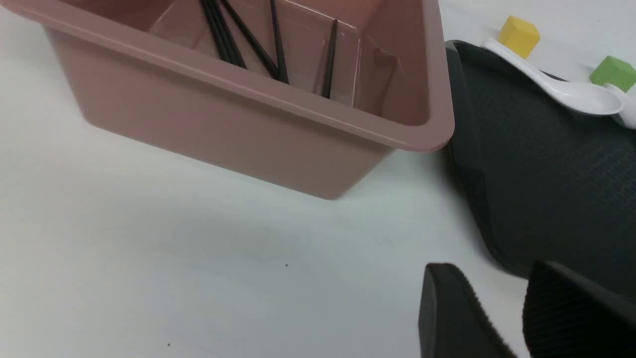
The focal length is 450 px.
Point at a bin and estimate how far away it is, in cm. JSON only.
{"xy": [249, 114], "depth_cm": 22.6}
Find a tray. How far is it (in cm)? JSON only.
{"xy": [547, 174], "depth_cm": 38.8}
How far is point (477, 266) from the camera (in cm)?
30.7
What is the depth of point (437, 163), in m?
0.370
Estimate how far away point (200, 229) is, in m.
0.251
